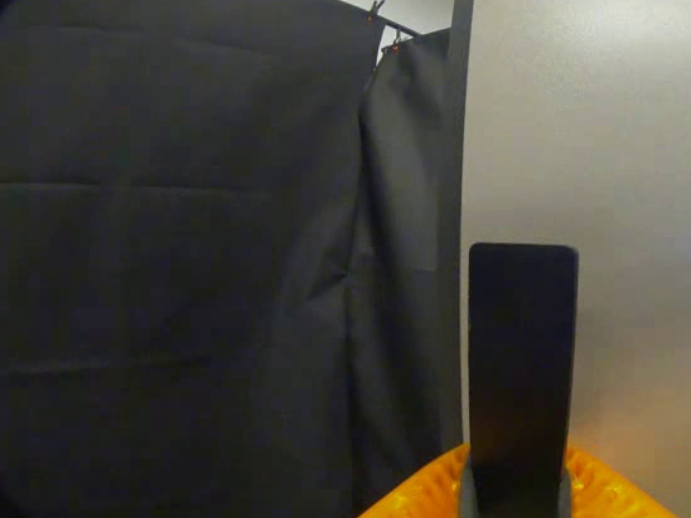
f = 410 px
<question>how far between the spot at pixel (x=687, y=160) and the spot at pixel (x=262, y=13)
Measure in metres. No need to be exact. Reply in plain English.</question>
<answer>A straight line from the spot at pixel (x=687, y=160) to the spot at pixel (x=262, y=13) would be 1.08 m long.</answer>
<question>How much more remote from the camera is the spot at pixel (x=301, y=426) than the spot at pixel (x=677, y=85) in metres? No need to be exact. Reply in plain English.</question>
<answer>The additional distance from the camera to the spot at pixel (x=301, y=426), beyond the spot at pixel (x=677, y=85), is 0.71 m.</answer>
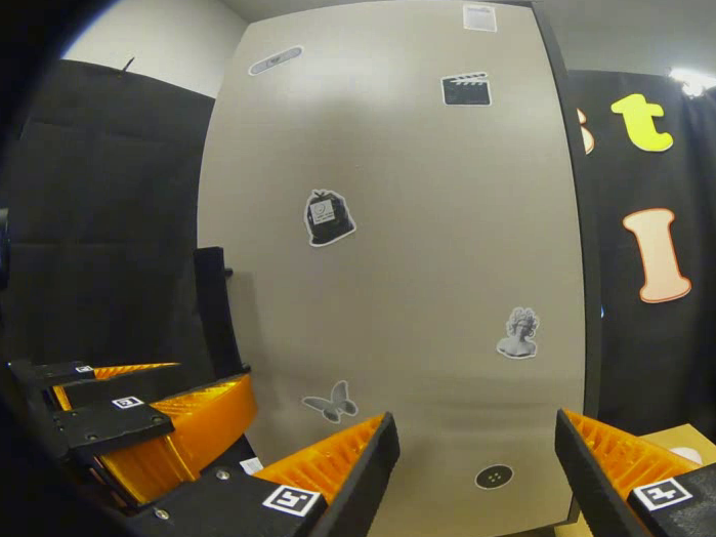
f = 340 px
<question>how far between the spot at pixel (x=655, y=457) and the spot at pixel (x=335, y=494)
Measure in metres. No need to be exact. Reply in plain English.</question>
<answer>A straight line from the spot at pixel (x=655, y=457) to the spot at pixel (x=335, y=494) would be 0.11 m long.</answer>
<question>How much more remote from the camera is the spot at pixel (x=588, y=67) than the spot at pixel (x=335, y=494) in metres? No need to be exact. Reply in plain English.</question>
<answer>The additional distance from the camera to the spot at pixel (x=588, y=67), beyond the spot at pixel (x=335, y=494), is 0.67 m.</answer>
